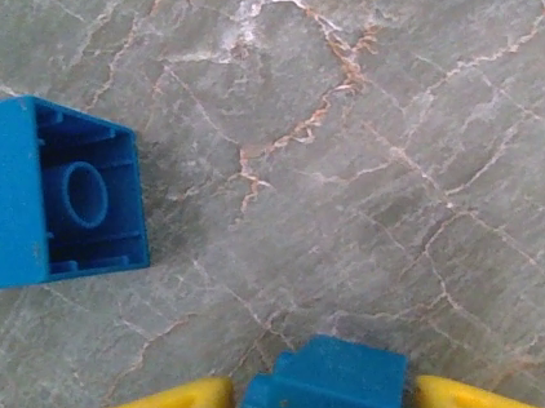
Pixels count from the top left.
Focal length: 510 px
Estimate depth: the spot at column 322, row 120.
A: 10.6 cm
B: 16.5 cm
A
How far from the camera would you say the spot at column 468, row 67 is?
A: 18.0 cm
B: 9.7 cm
B
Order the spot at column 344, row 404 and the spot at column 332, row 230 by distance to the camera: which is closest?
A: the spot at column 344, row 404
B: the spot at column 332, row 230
A
